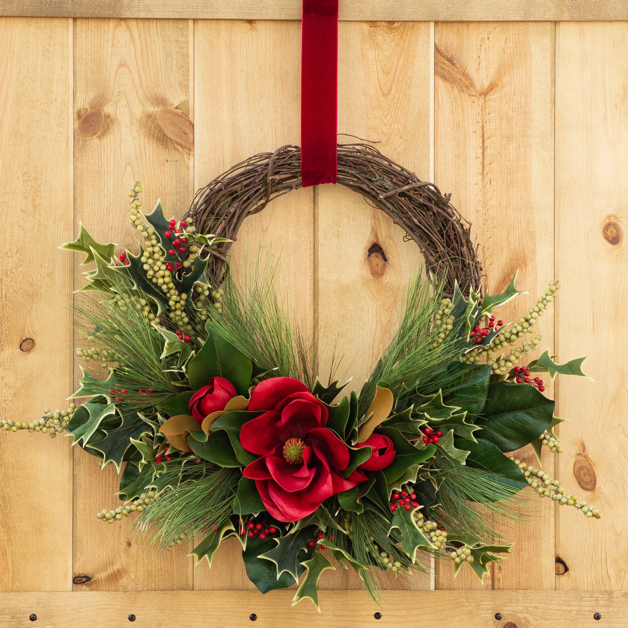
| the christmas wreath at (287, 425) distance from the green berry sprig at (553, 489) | 13in |
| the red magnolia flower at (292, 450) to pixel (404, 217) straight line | 12in |
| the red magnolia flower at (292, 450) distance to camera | 34in |
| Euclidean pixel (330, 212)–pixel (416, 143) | 6in |
